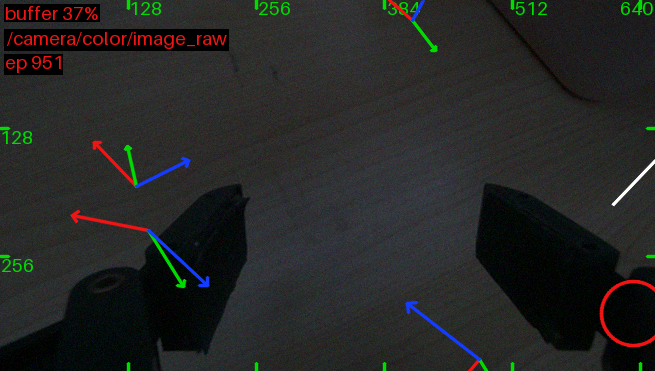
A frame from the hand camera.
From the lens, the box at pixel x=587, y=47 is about 17.5 cm away.
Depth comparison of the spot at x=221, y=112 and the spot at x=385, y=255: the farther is the spot at x=221, y=112.
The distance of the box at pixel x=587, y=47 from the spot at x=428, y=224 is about 12.8 cm.
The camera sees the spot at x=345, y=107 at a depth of 19.1 cm.
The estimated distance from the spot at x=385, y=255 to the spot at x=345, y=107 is 8.6 cm.
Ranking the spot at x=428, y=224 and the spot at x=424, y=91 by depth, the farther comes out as the spot at x=424, y=91.
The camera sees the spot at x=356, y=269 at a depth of 15.5 cm.
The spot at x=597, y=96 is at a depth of 18.3 cm.
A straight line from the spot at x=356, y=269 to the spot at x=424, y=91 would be 11.2 cm long.
